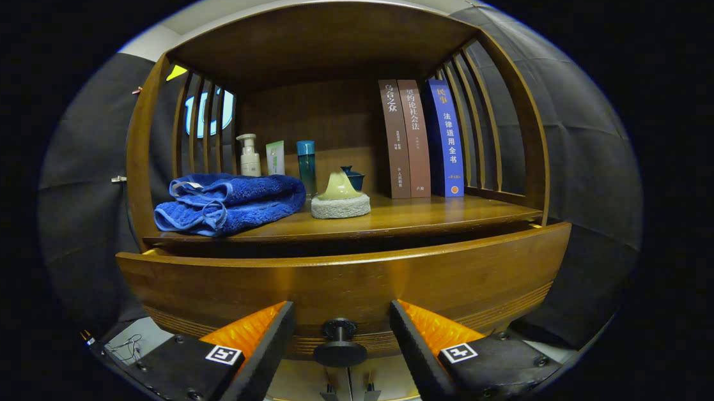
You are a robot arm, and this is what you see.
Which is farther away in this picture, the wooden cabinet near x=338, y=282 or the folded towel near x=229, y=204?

the folded towel

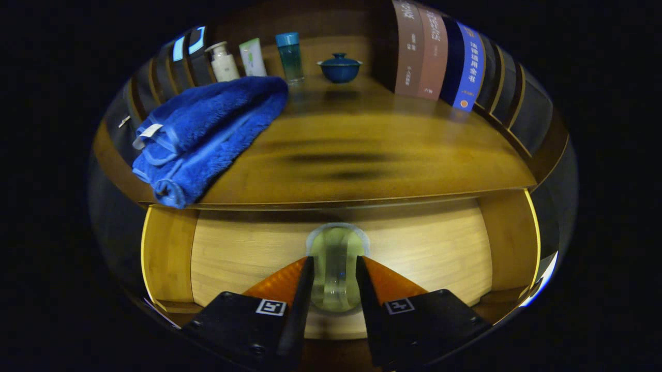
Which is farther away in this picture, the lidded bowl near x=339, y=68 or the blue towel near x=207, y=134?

the lidded bowl

